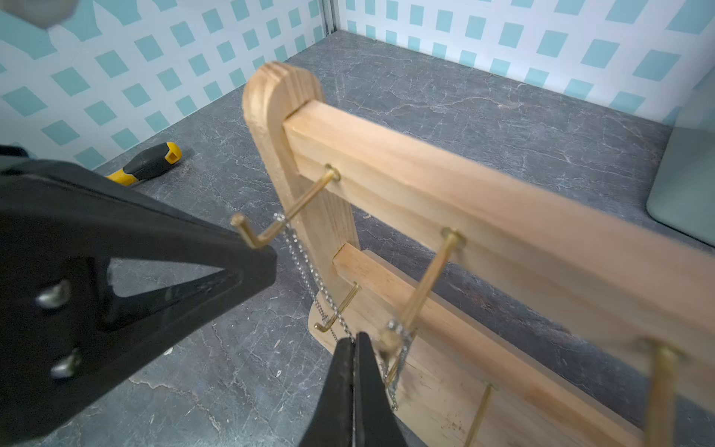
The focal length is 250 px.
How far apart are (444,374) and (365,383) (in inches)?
5.67

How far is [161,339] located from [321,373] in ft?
0.473

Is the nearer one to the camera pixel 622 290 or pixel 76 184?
pixel 622 290

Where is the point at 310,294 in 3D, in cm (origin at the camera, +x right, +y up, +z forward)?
(-4.0, -6.9, 24.0)

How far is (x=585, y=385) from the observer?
180 mm

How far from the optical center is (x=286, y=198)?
0.105m

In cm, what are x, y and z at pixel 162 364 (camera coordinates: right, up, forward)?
(-16.6, -12.1, 21.9)

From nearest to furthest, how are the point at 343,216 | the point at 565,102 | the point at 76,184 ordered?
the point at 76,184 → the point at 343,216 → the point at 565,102

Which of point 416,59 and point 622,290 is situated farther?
point 416,59

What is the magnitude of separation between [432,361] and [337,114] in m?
0.183

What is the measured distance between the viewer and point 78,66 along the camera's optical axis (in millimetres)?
373

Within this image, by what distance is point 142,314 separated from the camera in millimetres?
95

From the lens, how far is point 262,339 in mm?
222

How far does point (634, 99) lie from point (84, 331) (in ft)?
1.878

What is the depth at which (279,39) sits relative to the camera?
0.566m

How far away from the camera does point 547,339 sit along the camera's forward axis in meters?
0.198

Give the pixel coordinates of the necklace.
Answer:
[302, 259]

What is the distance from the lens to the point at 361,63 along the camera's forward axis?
483mm

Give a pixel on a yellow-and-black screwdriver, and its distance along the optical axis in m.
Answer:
[151,162], 0.344 m
